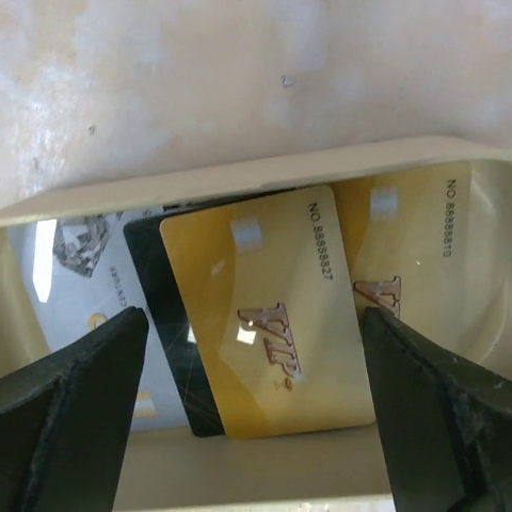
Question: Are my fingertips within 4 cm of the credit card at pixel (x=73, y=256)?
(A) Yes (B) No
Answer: (B)

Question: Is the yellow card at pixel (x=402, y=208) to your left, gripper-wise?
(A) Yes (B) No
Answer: (B)

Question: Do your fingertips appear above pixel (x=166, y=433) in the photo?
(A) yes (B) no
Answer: (A)

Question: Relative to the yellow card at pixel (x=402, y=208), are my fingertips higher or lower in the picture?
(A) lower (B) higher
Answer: (A)

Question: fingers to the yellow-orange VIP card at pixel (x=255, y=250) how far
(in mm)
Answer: 27 mm

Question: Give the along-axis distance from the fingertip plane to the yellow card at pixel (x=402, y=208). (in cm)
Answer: 1.6 cm

